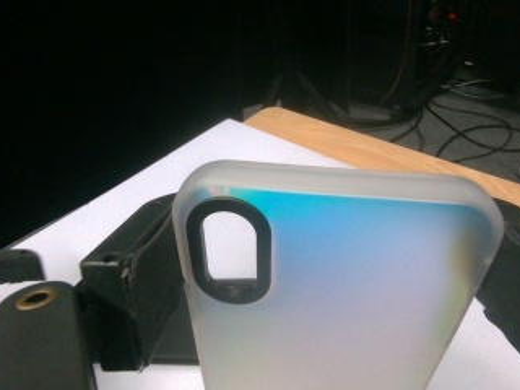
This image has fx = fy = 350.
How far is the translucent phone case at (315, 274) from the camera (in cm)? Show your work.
True size ≈ 6.6 cm
Opposite edges: (182, 274), (485, 274)
Apparent size = 485 − 182 = 303 px
Depth = focal length × true size ÷ apparent size = 350 × 6.6 ÷ 303 = 7.6 cm
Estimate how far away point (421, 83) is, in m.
1.644
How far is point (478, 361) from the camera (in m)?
0.259
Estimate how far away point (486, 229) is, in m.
0.070
